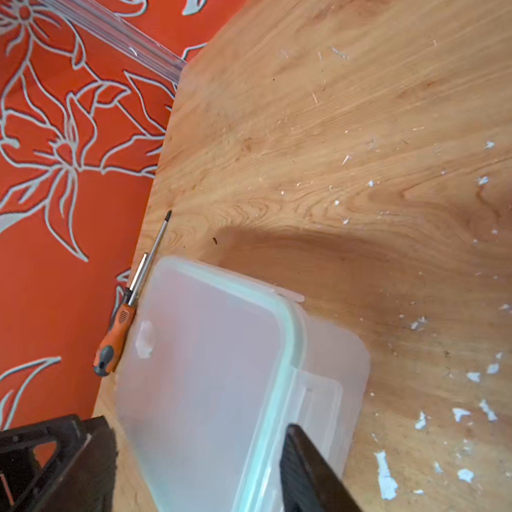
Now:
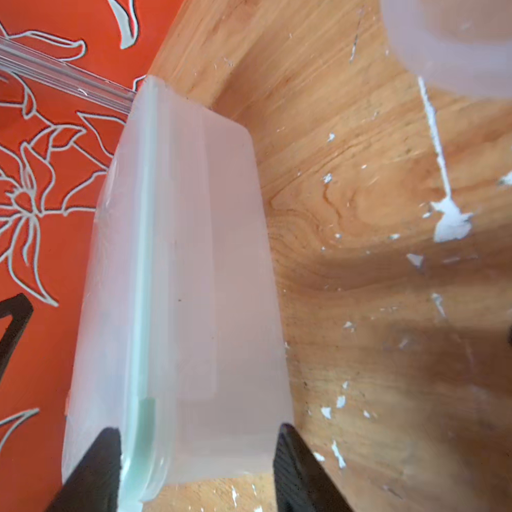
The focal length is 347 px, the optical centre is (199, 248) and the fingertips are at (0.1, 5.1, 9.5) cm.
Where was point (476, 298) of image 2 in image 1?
out of view
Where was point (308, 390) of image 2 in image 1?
[450, 357]
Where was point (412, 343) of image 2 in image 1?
out of view
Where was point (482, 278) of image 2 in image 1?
out of view
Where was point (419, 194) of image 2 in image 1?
out of view
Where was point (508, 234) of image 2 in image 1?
out of view
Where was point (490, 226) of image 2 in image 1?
out of view
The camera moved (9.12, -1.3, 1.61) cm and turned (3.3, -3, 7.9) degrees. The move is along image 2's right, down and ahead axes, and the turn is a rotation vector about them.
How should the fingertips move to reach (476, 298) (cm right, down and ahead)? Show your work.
Same point in image 1: out of view, so can't triangulate
Estimated depth ≈ 9.3 cm
Right of the camera = (x − centre x) × depth / focal length = (476 − 199) × 9.3 / 347 = 7.4 cm
Down from the camera = (y − centre y) × depth / focal length = (298 − 248) × 9.3 / 347 = 1.3 cm
From the fingertips = (right, down, depth) − fingertips = (7.4, 1.3, 9.3) − (0.1, 5.1, 9.5) = (7.3, -3.8, -0.2) cm
If I closed now, would that point be between the fingertips? no
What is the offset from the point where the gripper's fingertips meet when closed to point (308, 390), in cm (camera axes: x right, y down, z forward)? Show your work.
Same point in image 1: (450, 357)
Lens distortion: small
With the camera's turn undone = (450, 357) rotated by (-3.3, 3, -7.9) degrees = (499, 345)
Parallax in x = 499 − 308 = 191 px
Pixels from centre = 499 − 199 = 300 px
Depth = (focal length × move right − pixels from centre × move ahead) / parallax = (347 × 9.12 − 300 × 1.61) / 191 = (3164.64 − 483) / 191 = 2681.64 / 191 = 14.0 cm
Right of the camera ≈ 4.4 cm
Down from the camera ≈ 5.4 cm
From the fingertips = (right, down, depth) − fingertips = (4.4, 5.4, 14.0) − (0.1, 5.1, 9.5) = (4.3, 0.3, 4.5) cm
If I closed now, would that point be between the fingertips? no
